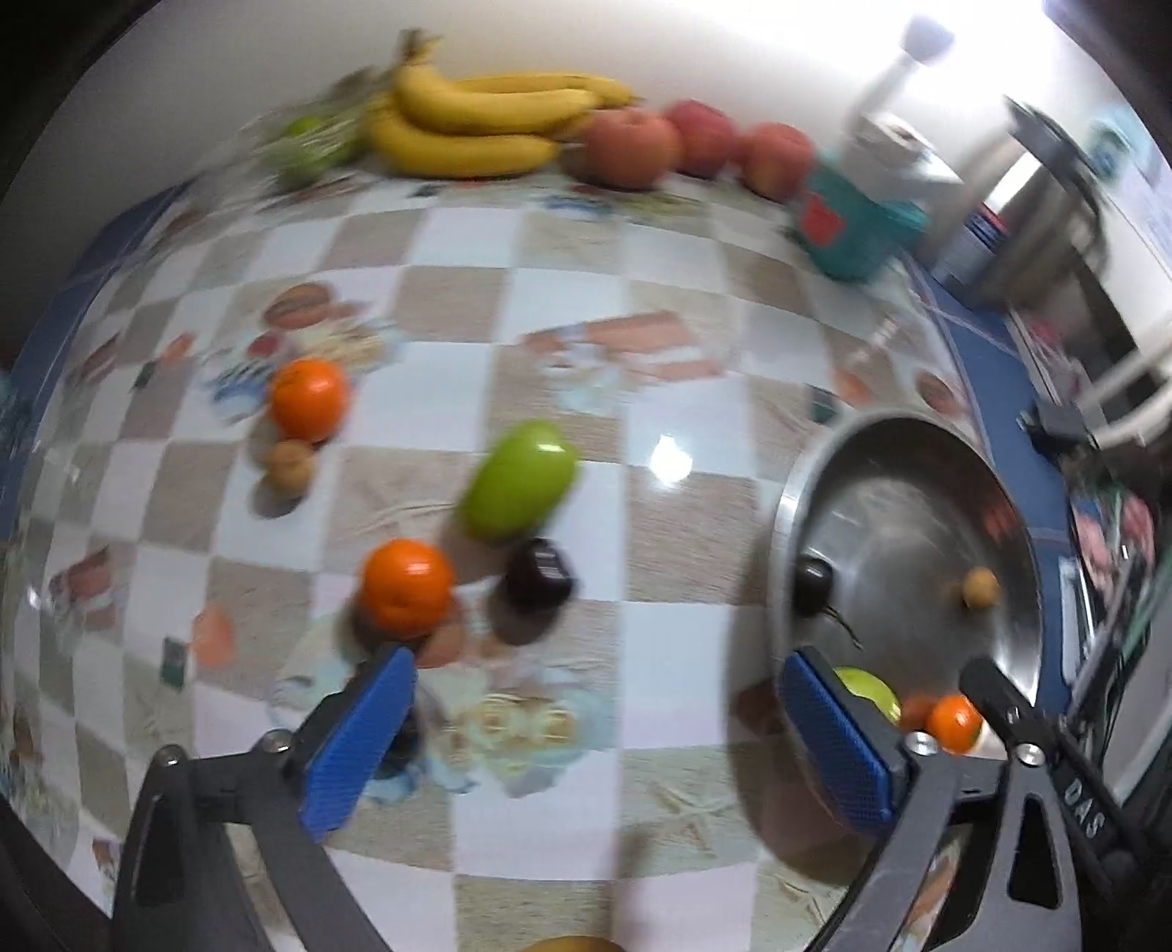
[request] Give the depth of the green mango located at (x=527, y=474) relative to the camera. [millimetres] No need to be exact.
[reply] ~160 mm.
[request] How far should the jaws open to grab the green mango located at (x=527, y=474)? [millimetres] No need to be exact.
[reply] ~31 mm.
[request] The green mango located at (x=527, y=474) length? [millimetres] No need to be exact.
[reply] ~50 mm.
